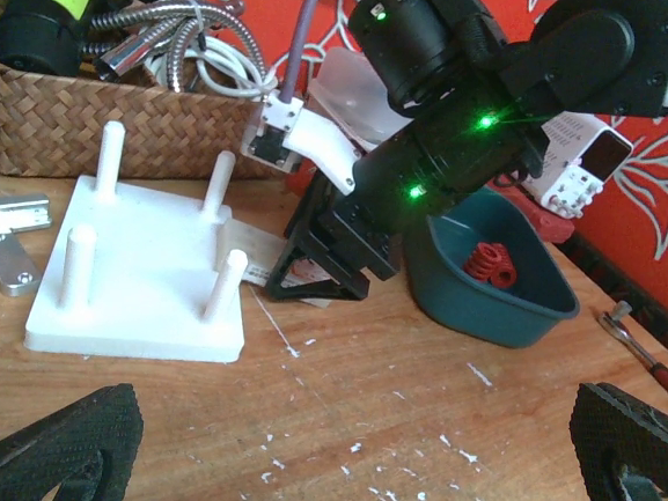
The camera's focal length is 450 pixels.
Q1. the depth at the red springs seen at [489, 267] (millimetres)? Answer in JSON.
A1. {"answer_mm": 455}

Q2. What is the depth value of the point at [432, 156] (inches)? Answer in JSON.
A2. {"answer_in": 10.3}

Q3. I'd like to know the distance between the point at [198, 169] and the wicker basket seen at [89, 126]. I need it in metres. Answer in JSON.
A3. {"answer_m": 0.100}

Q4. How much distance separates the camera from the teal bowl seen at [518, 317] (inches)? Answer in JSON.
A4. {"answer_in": 15.7}

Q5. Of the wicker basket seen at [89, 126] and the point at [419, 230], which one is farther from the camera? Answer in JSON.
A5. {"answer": "point at [419, 230]"}

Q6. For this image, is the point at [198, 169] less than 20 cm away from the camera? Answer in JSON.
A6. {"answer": false}

